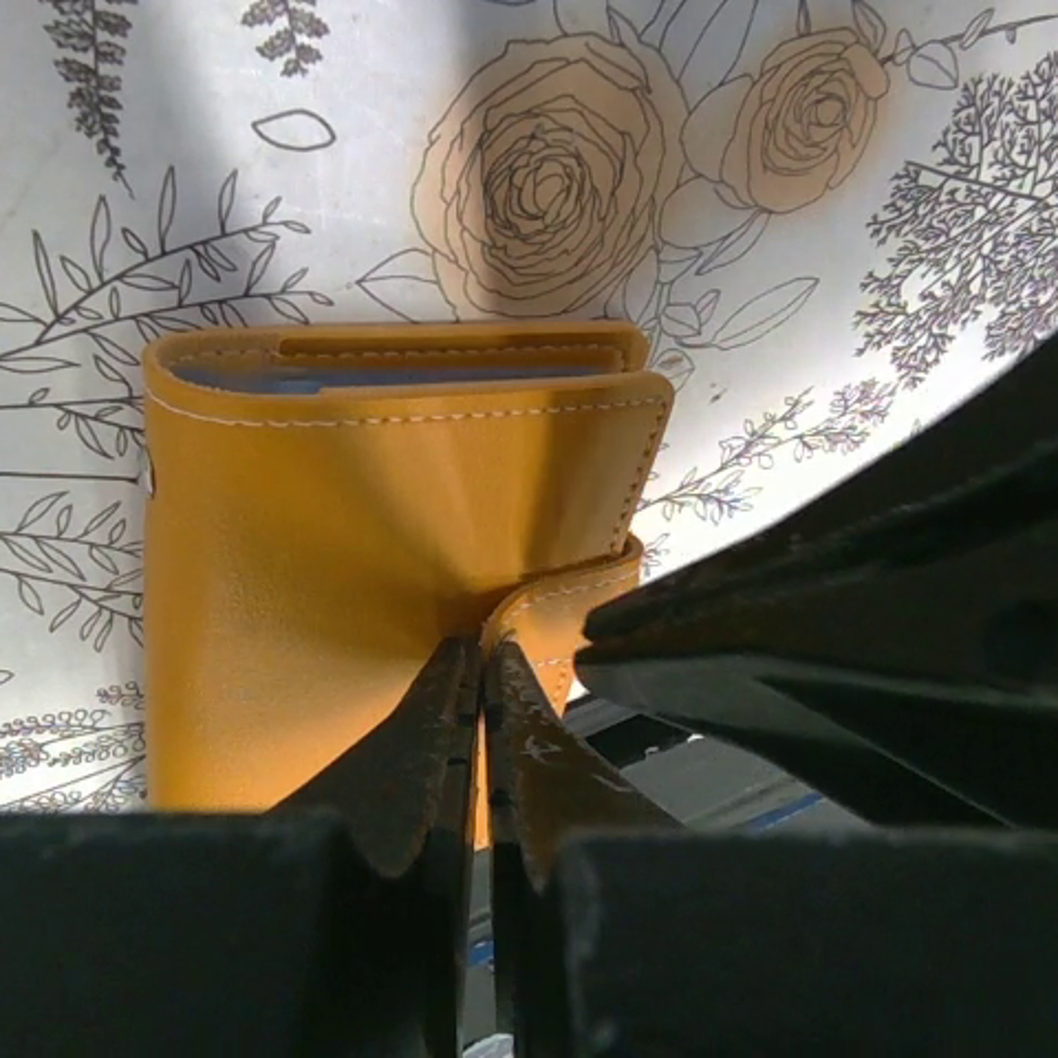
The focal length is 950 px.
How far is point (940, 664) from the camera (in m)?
0.088
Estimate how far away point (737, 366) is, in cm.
16.3
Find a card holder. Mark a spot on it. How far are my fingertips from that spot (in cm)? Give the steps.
Where the fingertips would meet: pixel (477, 659), depth: about 14.9 cm
Card holder: pixel (400, 468), depth: about 12.4 cm
Forward = object depth - fingertip depth = 12.4 - 14.9 = -2.5 cm
Right of the fingertips: about -1.0 cm
Down from the fingertips: about -2.8 cm
Straight-line distance = sqrt(forward^2 + right^2 + down^2) = sqrt((-2.5)^2 + (-1.0)^2 + (-2.8)^2) = 3.9 cm
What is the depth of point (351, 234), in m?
0.118
